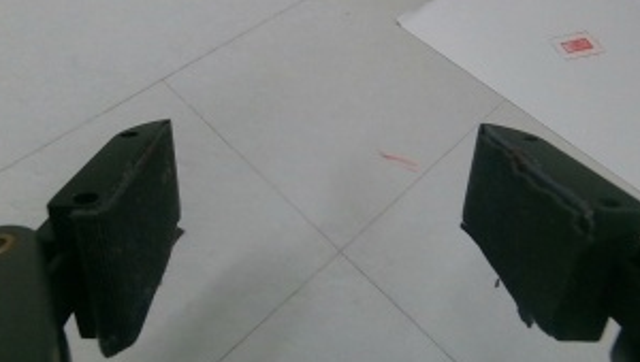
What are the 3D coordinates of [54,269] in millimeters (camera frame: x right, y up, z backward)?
(-44, -15, -73)

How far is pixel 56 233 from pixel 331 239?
0.278 feet

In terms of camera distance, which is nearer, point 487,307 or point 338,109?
point 487,307

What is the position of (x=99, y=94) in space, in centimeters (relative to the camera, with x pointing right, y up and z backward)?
(-7.9, 3.1, -16.0)

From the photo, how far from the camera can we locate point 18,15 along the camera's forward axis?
0.174 meters

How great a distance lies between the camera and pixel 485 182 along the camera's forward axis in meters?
0.100

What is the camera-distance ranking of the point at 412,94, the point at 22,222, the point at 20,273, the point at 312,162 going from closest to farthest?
the point at 20,273 → the point at 22,222 → the point at 312,162 → the point at 412,94

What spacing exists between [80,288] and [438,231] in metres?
0.109

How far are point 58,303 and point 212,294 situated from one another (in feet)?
0.191

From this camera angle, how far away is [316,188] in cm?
15.3

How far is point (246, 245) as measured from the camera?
13.8 centimetres

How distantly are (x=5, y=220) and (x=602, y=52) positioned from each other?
24.0cm

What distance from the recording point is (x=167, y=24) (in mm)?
183

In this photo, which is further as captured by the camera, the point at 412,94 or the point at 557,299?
the point at 412,94

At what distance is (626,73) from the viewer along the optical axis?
8.07 inches

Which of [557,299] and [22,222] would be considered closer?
[557,299]

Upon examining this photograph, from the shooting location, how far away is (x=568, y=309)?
0.261 ft

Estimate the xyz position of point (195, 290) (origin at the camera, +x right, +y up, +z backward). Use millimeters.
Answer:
(-36, -31, -128)

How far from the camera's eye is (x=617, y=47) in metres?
0.213

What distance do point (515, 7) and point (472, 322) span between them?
0.502ft

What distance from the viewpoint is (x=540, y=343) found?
0.136 meters

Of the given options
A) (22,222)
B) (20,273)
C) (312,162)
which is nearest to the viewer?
(20,273)

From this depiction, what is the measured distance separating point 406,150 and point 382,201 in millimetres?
24
